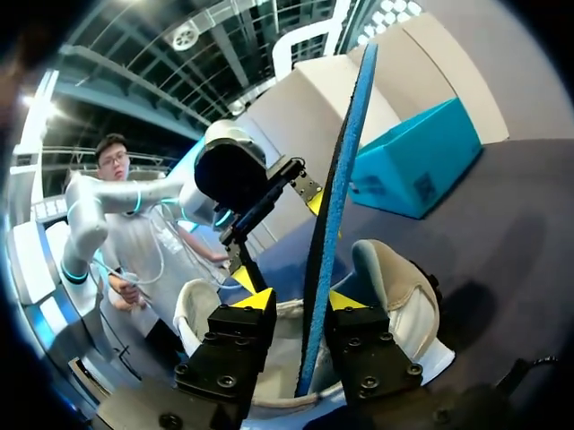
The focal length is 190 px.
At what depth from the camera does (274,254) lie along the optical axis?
27.83 inches

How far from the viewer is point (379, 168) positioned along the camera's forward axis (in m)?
0.313

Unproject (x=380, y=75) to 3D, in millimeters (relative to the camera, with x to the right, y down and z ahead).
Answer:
(877, -1568, 1455)

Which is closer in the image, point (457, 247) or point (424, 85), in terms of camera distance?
point (457, 247)

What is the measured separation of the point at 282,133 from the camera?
170.3cm

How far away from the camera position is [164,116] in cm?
354.2

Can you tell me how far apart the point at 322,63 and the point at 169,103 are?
4525 mm

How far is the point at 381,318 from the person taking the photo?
73mm

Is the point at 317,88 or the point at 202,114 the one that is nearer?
the point at 317,88

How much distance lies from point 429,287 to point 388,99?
2218mm

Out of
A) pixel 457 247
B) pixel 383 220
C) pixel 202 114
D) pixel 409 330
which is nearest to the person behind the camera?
pixel 409 330

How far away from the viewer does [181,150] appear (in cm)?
503.7

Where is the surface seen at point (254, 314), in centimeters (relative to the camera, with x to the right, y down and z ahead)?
(-2.2, 4.5, 8.0)

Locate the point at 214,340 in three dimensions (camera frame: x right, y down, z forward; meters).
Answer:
(-0.037, 0.052, 0.064)

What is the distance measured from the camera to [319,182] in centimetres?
180.8

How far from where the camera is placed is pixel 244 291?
1.738 ft

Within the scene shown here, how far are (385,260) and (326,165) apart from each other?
66.93 inches

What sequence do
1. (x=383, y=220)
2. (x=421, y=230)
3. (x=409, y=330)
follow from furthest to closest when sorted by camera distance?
(x=383, y=220)
(x=421, y=230)
(x=409, y=330)

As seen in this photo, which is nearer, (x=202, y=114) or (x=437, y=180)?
(x=437, y=180)

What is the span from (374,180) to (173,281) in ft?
2.494

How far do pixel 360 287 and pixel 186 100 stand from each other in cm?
599.5

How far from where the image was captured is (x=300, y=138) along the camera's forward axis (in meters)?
1.662

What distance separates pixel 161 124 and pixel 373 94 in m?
4.960
